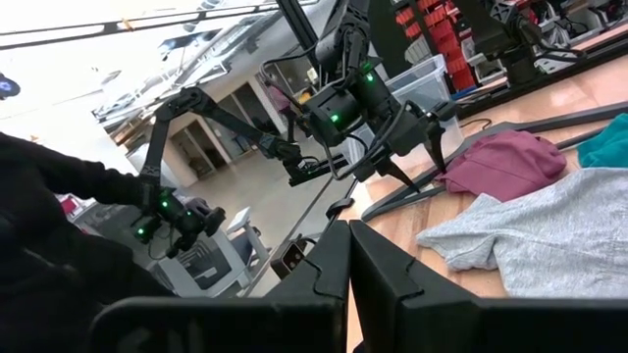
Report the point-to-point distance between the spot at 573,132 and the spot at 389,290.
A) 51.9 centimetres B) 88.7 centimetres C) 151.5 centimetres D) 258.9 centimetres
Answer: A
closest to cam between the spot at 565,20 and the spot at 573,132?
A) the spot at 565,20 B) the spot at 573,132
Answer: B
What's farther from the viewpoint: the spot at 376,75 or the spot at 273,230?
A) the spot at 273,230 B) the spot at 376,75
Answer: A
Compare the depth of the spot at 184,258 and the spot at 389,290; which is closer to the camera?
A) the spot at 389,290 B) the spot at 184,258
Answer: A
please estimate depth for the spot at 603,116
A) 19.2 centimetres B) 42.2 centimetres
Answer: B
